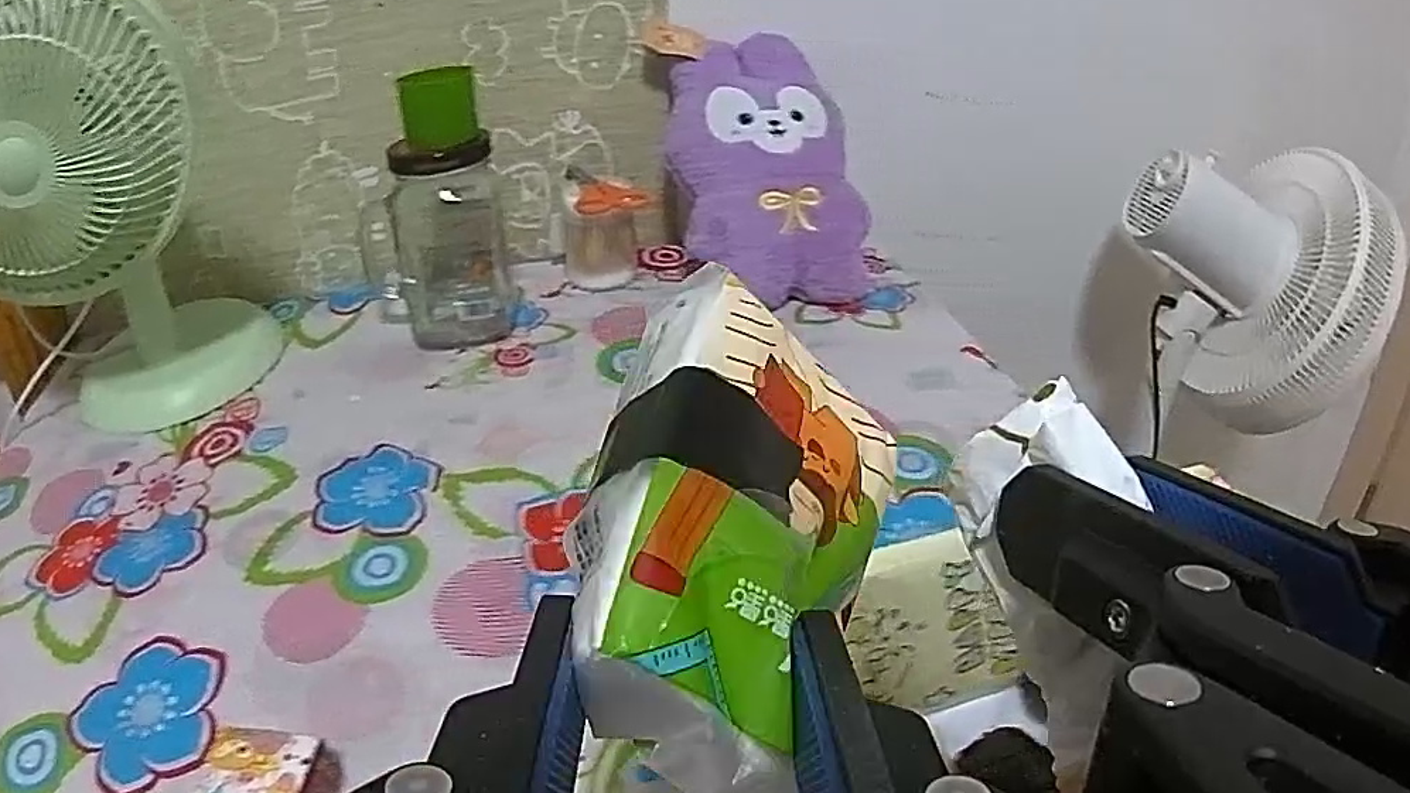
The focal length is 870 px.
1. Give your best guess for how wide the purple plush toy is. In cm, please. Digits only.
11.6
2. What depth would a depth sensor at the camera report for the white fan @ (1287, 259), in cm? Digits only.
63.4
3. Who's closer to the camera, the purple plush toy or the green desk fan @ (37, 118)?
green desk fan
